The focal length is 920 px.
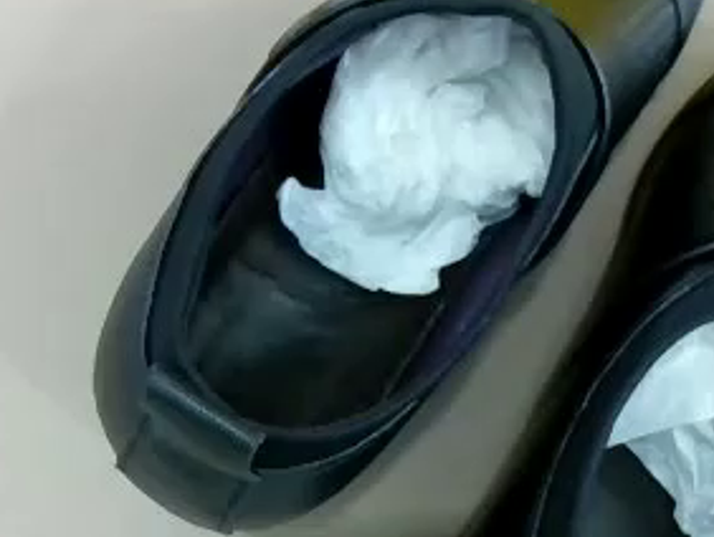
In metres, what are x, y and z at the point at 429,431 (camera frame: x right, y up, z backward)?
(0.021, -0.046, -0.259)

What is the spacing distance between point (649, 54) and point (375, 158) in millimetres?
96

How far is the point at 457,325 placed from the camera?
0.190 metres

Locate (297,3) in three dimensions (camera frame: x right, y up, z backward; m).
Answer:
(-0.019, 0.085, -0.287)

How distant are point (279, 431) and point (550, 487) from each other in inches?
2.27

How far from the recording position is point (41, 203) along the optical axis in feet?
0.851

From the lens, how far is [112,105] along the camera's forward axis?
0.886 ft

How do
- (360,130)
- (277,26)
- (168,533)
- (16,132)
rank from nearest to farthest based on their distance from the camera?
(360,130)
(168,533)
(16,132)
(277,26)

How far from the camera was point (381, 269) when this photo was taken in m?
0.205

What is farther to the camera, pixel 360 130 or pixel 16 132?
pixel 16 132

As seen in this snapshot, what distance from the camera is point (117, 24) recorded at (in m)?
0.277

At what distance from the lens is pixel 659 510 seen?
0.720 feet

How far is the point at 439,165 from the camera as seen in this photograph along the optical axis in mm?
204

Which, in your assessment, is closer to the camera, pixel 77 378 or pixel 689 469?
pixel 689 469

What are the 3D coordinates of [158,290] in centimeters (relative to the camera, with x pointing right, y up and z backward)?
(-3.8, -0.4, -17.1)

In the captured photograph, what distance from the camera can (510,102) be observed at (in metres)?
0.207

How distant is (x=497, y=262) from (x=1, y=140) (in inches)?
6.19

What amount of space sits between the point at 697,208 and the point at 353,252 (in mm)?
95

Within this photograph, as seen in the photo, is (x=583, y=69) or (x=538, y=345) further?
(x=538, y=345)

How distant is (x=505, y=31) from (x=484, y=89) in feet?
0.051

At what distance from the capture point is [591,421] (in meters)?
0.184

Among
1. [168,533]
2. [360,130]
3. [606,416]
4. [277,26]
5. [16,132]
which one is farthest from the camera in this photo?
[277,26]
